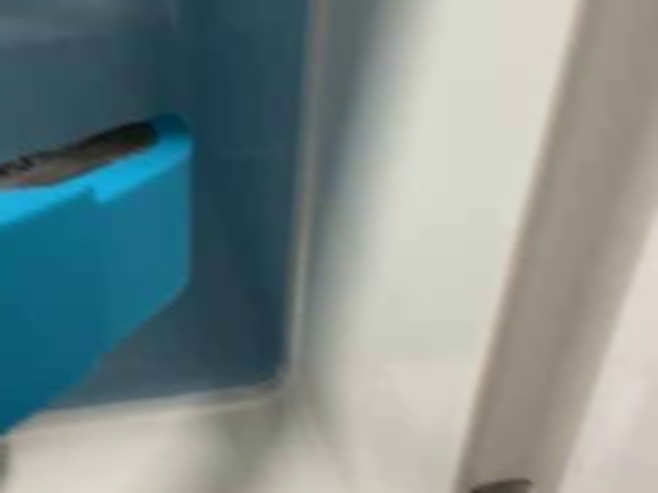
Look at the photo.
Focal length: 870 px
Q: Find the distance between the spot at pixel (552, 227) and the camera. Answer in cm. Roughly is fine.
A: 12 cm
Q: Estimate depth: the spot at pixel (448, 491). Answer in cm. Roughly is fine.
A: 15 cm
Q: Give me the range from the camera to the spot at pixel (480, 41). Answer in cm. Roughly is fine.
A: 13 cm
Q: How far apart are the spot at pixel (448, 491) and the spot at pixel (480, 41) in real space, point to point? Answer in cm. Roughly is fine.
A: 8 cm
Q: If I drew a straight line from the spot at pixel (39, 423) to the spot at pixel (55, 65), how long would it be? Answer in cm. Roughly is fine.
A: 14 cm
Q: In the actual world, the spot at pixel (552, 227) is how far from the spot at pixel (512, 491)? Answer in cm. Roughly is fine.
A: 5 cm
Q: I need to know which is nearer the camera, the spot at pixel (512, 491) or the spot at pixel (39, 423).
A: the spot at pixel (512, 491)
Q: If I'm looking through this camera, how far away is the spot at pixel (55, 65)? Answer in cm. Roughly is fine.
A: 31 cm
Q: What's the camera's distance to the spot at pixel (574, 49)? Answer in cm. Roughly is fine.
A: 11 cm
